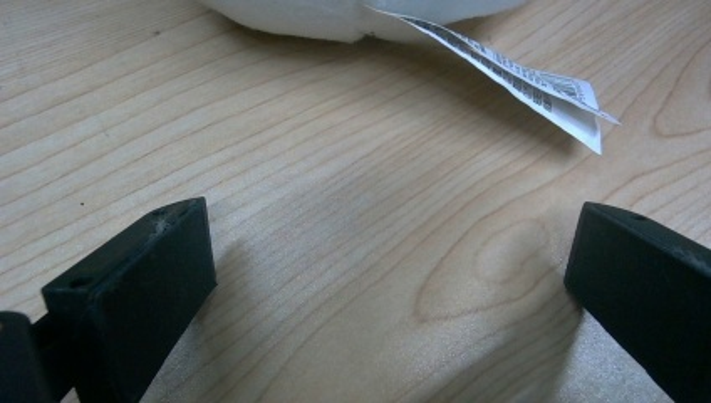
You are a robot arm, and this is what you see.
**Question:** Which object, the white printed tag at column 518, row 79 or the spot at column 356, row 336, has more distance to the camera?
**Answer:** The white printed tag at column 518, row 79.

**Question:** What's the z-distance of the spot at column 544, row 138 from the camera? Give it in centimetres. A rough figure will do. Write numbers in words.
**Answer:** Eleven centimetres.

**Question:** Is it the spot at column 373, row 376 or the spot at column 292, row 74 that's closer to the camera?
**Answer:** The spot at column 373, row 376.

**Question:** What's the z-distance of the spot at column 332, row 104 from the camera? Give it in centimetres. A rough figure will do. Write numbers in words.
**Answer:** Twelve centimetres.

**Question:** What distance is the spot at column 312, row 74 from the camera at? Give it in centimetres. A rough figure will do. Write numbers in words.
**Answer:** Thirteen centimetres.

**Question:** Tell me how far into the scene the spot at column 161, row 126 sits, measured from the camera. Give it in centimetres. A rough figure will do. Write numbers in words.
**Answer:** Twelve centimetres.

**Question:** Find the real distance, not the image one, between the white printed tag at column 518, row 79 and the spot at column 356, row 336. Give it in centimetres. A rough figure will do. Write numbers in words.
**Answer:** Nine centimetres.

